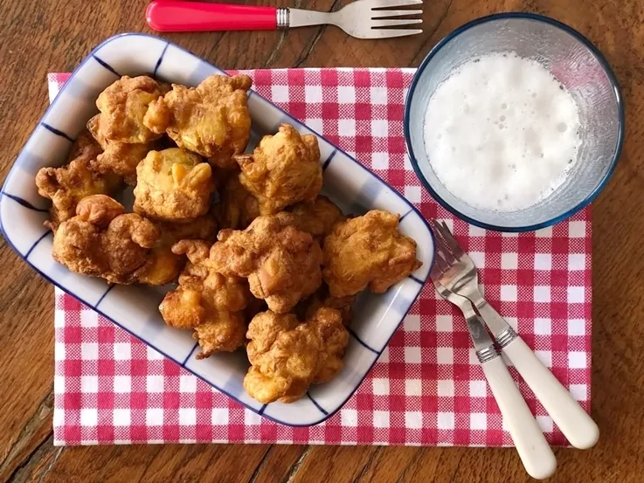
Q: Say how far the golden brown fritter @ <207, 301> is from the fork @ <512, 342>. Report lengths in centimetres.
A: The direct distance between the golden brown fritter @ <207, 301> and the fork @ <512, 342> works out to 19.3 centimetres.
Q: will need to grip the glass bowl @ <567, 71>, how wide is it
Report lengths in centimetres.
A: The breadth of the glass bowl @ <567, 71> is about 12.3 centimetres.
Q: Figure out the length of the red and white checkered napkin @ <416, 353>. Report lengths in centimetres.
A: The estimated length of the red and white checkered napkin @ <416, 353> is 33.4 centimetres.
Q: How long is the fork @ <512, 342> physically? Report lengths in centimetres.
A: In real life, the fork @ <512, 342> is about 16.4 centimetres long.
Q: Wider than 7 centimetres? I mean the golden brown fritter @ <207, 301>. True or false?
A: False.
